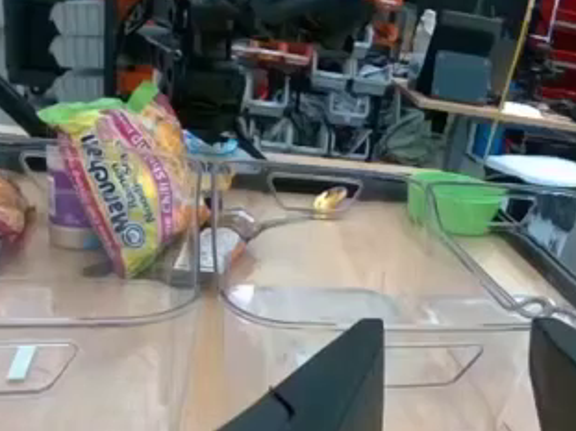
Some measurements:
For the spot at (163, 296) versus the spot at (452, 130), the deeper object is the spot at (452, 130).
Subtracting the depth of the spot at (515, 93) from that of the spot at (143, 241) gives -220 centimetres.
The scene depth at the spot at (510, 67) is 233 centimetres.
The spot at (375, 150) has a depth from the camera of 259 centimetres.
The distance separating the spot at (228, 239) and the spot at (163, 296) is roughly 9 centimetres.
